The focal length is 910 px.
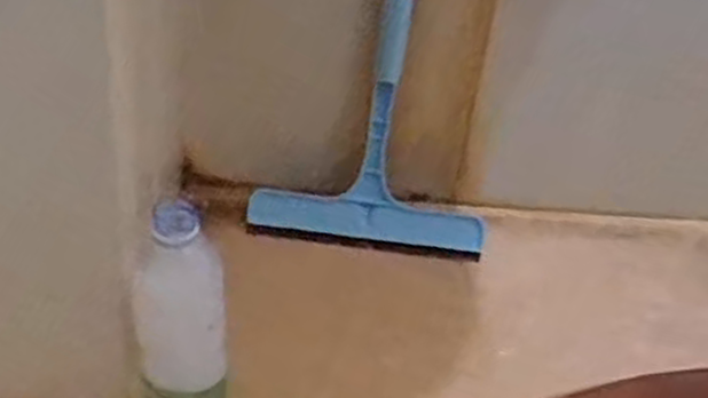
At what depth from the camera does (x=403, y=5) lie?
0.86 meters

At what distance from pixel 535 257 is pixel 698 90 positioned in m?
0.27

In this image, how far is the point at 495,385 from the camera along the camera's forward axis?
2.729 feet

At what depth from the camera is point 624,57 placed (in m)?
1.00

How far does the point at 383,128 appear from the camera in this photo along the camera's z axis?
93.8 cm

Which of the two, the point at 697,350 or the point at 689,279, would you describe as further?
the point at 689,279

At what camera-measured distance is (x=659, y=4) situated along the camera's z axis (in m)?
0.94

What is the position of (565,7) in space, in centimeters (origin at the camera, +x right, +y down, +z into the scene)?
(21.9, -19.9, 95.0)

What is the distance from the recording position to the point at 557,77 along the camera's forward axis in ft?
3.39

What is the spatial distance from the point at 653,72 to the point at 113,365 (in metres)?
0.66

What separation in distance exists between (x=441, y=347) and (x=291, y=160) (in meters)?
0.27

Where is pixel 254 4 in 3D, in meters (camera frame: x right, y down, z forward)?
(-0.103, -0.202, 0.937)

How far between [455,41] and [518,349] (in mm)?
335

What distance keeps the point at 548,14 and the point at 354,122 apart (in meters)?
0.23

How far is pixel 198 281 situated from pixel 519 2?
485 millimetres

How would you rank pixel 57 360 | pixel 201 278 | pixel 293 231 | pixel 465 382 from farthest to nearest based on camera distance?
pixel 293 231 → pixel 465 382 → pixel 57 360 → pixel 201 278

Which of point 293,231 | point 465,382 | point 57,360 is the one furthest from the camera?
point 293,231

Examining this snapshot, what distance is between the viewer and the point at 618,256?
3.319 ft

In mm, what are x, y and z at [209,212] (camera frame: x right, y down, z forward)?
(-159, 14, 992)

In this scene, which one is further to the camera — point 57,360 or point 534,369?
point 534,369

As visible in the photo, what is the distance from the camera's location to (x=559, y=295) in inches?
36.72

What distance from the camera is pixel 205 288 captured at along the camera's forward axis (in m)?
0.64

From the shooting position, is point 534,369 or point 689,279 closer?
point 534,369
